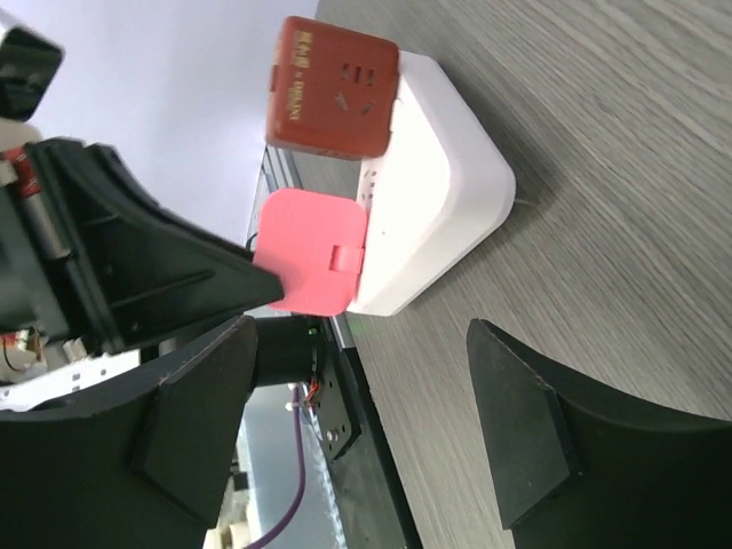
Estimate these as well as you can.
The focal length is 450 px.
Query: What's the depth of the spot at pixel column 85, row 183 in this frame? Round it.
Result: 19 cm
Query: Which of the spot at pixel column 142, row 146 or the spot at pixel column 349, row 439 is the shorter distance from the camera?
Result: the spot at pixel column 349, row 439
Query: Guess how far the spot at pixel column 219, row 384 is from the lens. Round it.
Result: 11 cm
